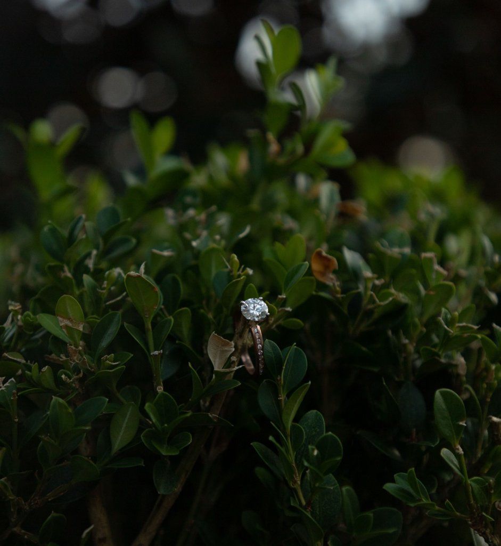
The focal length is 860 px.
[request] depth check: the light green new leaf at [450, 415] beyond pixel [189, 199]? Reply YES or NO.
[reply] NO
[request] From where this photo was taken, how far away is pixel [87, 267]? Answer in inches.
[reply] The camera is 11.1 in from pixel [87, 267].
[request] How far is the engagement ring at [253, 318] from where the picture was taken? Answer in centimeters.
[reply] The engagement ring at [253, 318] sits about 23.9 cm away.
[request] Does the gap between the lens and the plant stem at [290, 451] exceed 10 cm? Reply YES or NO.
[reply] YES
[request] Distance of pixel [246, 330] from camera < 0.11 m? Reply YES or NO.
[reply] NO
